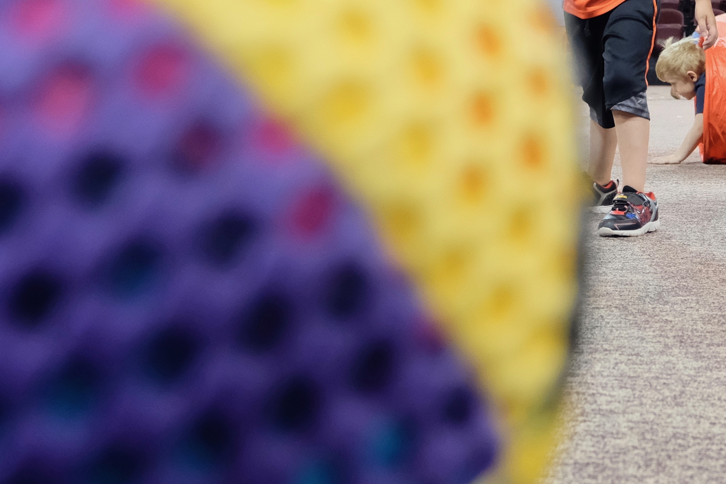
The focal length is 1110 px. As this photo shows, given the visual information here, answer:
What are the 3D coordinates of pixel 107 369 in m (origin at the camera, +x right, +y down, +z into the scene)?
(-0.08, 0.04, 0.34)

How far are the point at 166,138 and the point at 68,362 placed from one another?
0.24 feet

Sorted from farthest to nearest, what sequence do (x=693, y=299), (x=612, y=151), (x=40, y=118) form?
(x=612, y=151) > (x=693, y=299) > (x=40, y=118)

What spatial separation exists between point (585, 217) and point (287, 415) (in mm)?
183

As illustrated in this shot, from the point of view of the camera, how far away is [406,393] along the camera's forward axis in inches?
15.0

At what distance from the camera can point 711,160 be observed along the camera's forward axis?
4.24 meters

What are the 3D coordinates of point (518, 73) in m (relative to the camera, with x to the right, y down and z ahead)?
(0.06, -0.06, 0.41)

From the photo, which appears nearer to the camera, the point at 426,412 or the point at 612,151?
the point at 426,412

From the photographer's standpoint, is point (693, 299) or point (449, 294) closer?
point (449, 294)

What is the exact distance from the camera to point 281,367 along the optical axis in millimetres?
356

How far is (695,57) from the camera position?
4430 millimetres

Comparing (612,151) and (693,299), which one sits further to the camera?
(612,151)

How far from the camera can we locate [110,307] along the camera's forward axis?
1.11 feet

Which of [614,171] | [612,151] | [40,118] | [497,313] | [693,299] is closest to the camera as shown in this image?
[40,118]

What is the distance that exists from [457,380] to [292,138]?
11cm

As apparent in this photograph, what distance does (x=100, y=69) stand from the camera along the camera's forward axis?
0.34m

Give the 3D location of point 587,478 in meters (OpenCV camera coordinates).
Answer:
(0.23, 0.24, 1.16)

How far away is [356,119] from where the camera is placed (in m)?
0.37

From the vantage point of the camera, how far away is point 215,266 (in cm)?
35

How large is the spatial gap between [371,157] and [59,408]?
122 mm

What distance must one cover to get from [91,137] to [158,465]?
103 millimetres

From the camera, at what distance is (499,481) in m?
0.43

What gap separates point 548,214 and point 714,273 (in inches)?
75.2
